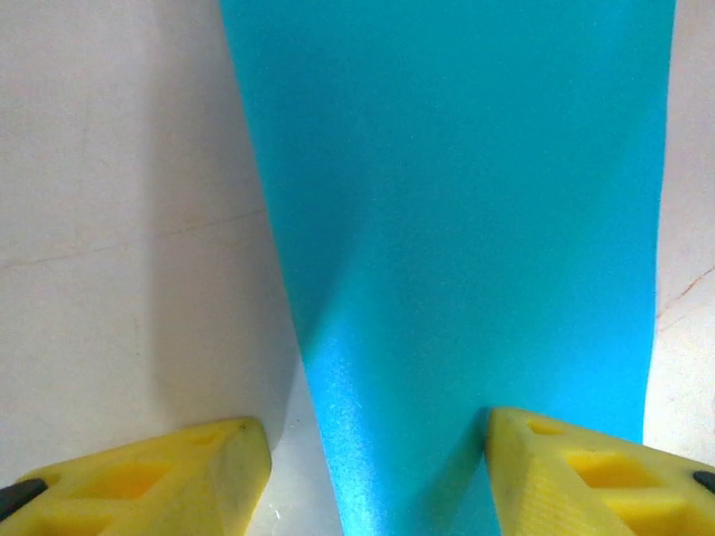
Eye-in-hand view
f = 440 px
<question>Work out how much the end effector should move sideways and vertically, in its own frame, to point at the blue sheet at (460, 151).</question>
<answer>1.7 cm right / 5.6 cm up</answer>
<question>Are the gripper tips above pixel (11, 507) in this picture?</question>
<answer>yes</answer>
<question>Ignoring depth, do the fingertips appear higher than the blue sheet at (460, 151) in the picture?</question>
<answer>no</answer>
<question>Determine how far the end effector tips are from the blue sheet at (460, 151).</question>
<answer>6.0 cm</answer>
